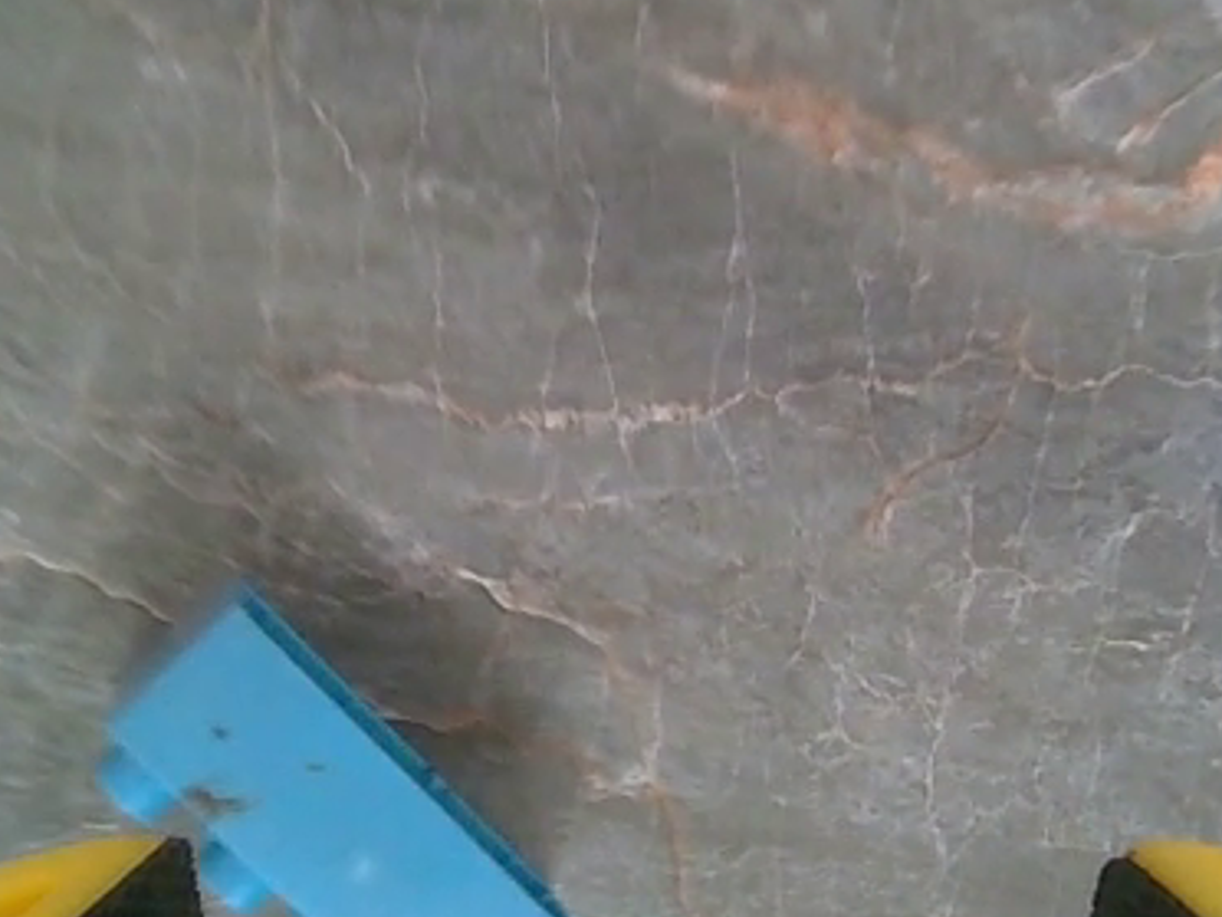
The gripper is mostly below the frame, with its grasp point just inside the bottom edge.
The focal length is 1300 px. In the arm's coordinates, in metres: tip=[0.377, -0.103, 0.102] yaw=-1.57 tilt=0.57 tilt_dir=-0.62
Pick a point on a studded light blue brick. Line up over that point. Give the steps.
Studded light blue brick: pixel (323, 813)
Going straight down, the gripper lands at: (426, 680)
Error right in the image ~ -0.017 m
Error up in the image ~ -0.008 m
Image right, in the arm's axes = (cos(yaw), sin(yaw)) = (cos(-1.57), sin(-1.57)) = (0.001, -1.000)
Image up, in the arm's axes = (-sin(yaw), cos(yaw)) = (1.000, 0.001)
Move = error right * image right + error up * image up = -0.017 * (0.001, -1.000) + (-0.008) * (1.000, 0.001) = (-0.008, 0.017) m
New position = tip + move = (0.377, -0.103) + (-0.008, 0.017) = (0.369, -0.086) m
Distance to move = sqrt((-0.008)**2 + 0.017**2) = 0.019 m
Lined up before the move (within 0.02 m)? 0.019 < 0.02, so yes
